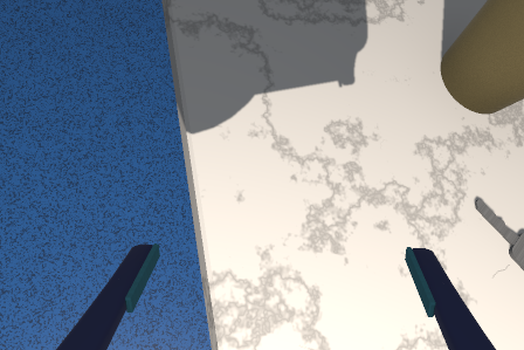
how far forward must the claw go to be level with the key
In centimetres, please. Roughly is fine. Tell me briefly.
11 centimetres ahead.
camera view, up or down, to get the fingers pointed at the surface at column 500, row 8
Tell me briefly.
The answer is up.
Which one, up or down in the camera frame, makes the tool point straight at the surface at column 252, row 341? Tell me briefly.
Down.
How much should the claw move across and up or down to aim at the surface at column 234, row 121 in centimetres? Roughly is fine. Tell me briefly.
Shift 3 centimetres to the left and 1 centimetre up.
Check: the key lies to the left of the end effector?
nope
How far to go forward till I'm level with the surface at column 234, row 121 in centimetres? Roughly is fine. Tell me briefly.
11 centimetres from the fingertips.
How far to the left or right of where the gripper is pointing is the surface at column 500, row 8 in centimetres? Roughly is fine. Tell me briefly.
From here, 11 centimetres to the right.
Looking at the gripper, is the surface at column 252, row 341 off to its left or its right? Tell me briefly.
Pretty sure it's left.
